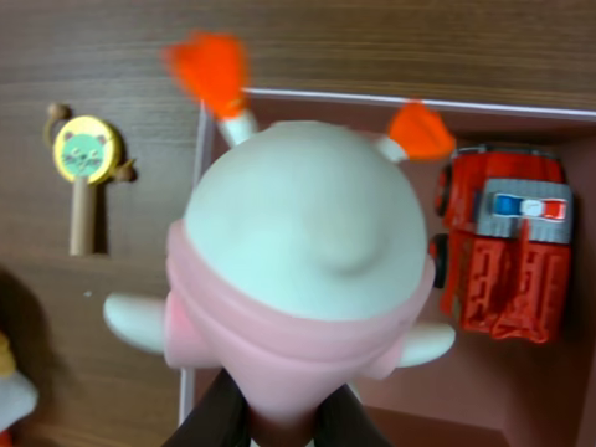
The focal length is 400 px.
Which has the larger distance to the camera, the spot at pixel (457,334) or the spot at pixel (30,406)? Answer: The spot at pixel (30,406)
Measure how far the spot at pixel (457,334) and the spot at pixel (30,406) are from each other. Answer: Approximately 332 millimetres
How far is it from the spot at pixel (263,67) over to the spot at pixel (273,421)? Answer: Approximately 246 millimetres
